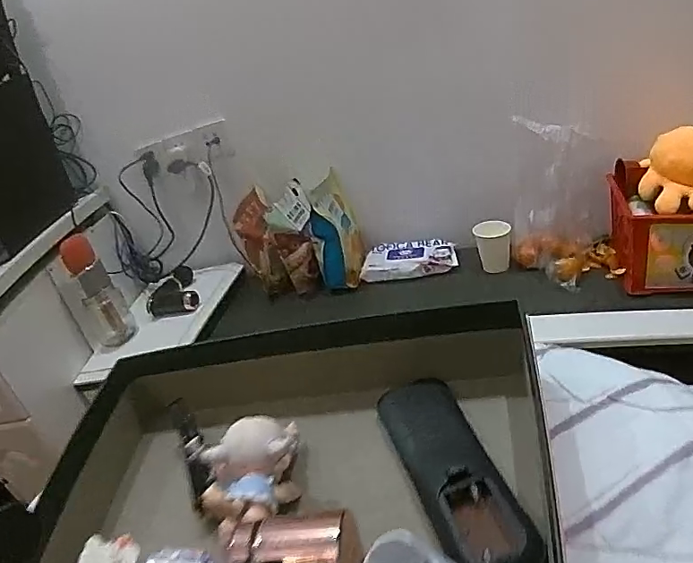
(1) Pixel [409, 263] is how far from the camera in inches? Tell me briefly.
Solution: Close to 43.8 in.
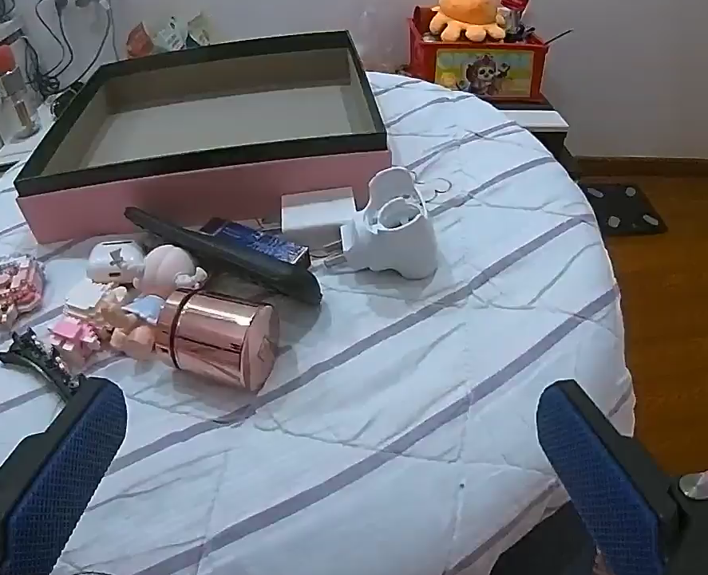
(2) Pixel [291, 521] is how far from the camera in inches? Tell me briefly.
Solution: Close to 7.7 in.
